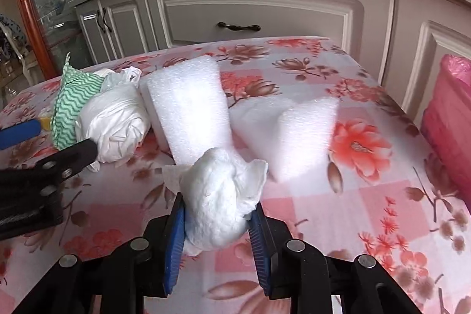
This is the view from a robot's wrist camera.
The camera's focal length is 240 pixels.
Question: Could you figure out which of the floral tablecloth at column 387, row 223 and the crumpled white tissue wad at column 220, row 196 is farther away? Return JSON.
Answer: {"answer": "floral tablecloth"}

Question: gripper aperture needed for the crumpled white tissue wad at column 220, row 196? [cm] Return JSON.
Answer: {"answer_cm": 3.5}

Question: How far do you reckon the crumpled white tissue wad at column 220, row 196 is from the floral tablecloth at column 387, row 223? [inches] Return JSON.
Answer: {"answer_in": 5.3}

